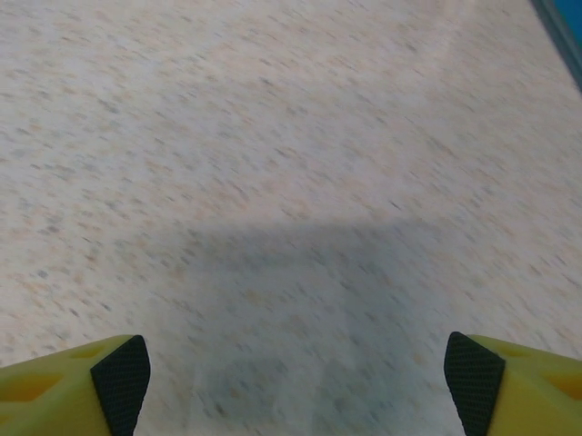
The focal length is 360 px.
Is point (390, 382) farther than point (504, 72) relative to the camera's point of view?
No

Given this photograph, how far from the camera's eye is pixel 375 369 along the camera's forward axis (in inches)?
5.78

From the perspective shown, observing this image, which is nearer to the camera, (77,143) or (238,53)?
(77,143)

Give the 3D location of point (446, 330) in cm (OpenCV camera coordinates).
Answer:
(6.9, 4.8, 15.8)

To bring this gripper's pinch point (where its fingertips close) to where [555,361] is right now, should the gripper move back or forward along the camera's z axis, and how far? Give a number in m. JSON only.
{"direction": "back", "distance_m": 0.020}

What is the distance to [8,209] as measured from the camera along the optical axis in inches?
6.07

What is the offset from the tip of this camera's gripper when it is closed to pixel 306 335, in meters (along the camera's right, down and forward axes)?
(0.005, 0.013, 0.056)

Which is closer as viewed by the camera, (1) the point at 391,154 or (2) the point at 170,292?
(2) the point at 170,292

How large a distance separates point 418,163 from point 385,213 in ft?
0.129

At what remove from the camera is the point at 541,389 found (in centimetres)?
6.2

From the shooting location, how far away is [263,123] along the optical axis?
19.1 centimetres

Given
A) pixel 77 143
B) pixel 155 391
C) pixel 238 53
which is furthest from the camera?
pixel 238 53

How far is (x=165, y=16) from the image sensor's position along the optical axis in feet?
0.704

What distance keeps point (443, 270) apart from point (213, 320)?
109 millimetres

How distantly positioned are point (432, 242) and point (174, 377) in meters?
0.131

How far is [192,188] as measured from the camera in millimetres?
170

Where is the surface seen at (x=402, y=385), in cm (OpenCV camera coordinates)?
(4.5, 6.8, 14.6)

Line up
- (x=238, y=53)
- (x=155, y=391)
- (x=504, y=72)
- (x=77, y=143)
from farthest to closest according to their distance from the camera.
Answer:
(x=504, y=72)
(x=238, y=53)
(x=77, y=143)
(x=155, y=391)

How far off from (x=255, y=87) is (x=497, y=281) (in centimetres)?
16.2

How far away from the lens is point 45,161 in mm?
166

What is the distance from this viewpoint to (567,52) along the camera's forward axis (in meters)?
0.252

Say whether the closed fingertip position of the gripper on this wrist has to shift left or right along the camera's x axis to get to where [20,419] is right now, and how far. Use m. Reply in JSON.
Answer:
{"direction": "left", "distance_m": 0.044}

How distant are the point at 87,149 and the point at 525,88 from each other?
0.264 m

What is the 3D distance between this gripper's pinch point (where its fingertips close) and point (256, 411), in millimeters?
58

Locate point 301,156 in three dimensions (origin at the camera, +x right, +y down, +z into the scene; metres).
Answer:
(0.005, -0.034, 0.185)

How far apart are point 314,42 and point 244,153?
0.314 ft

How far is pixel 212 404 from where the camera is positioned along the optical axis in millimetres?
134
